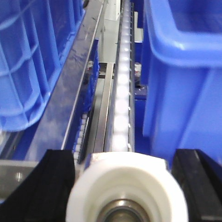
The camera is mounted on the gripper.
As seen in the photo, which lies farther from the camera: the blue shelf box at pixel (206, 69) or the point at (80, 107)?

the point at (80, 107)

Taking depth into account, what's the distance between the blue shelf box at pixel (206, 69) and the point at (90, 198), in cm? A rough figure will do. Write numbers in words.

fourteen centimetres

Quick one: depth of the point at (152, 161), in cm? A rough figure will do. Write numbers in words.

nine centimetres

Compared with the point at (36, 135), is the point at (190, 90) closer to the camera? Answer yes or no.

yes

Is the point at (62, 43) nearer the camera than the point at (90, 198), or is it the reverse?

the point at (90, 198)

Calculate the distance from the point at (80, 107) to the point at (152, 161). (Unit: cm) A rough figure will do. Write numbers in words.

twenty-seven centimetres

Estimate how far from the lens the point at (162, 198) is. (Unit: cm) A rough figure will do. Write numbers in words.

eight centimetres

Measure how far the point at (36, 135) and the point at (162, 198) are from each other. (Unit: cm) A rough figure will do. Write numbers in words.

twenty-three centimetres

